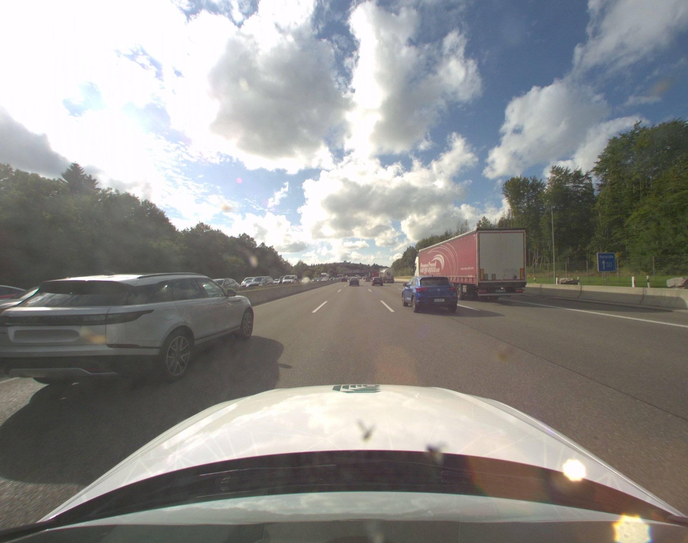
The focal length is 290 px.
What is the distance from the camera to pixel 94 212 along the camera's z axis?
4186cm

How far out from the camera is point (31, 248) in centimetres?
3137

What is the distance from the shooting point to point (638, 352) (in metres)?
5.24

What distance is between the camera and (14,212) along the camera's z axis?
98.6 ft

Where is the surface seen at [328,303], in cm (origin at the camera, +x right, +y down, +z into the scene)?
(-84, 185, 1679)

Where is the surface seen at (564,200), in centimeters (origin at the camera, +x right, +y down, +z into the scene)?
(4708, -1485, 6012)

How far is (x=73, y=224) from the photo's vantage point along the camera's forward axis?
3853 centimetres

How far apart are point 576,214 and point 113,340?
7561cm

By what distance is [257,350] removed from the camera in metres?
6.04

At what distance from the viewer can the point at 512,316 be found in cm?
1004

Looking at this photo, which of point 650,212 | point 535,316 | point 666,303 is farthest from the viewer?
point 650,212

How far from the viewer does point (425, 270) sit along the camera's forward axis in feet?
84.9

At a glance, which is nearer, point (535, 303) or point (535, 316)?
point (535, 316)

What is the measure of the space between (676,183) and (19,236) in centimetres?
7361

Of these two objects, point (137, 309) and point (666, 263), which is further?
point (666, 263)

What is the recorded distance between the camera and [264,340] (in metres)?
7.11

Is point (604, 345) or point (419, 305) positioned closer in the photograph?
point (604, 345)

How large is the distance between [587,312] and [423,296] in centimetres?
657

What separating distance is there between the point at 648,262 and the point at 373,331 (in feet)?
147

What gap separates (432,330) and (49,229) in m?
45.0

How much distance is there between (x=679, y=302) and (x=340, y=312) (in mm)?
13569

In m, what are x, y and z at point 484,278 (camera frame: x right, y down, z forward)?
(6.95, 0.33, 13.98)

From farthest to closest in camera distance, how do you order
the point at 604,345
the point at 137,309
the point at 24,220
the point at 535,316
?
the point at 24,220 > the point at 535,316 > the point at 604,345 > the point at 137,309
